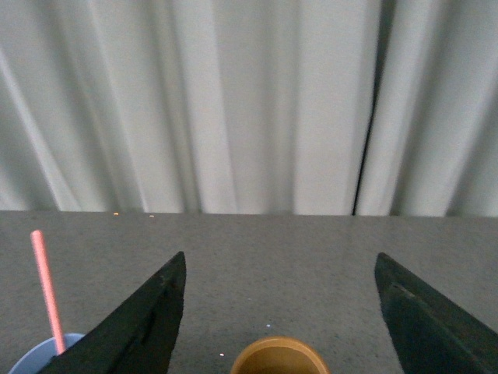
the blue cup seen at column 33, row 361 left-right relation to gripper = left
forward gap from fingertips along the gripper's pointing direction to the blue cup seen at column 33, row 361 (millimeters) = 96
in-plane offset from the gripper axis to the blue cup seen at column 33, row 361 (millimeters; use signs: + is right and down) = -214, 218
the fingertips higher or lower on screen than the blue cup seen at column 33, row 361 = higher
